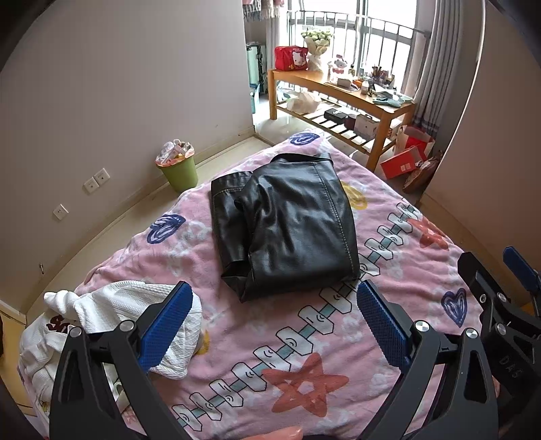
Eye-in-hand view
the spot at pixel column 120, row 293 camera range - 370 millimetres.
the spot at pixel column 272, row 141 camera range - 1534 millimetres.
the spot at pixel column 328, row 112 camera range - 1424 millimetres.
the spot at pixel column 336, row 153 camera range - 691 millimetres.
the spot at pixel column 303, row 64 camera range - 1339 millimetres.
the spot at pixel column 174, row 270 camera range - 452 millimetres.
